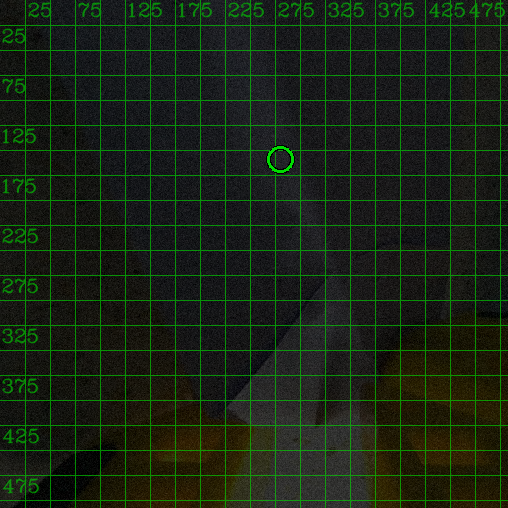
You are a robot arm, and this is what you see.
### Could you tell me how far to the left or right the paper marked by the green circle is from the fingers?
left 0.8 centimetres

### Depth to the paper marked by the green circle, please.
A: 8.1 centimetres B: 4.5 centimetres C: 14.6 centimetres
A

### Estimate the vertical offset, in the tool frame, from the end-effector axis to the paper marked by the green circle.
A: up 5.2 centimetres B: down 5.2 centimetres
A

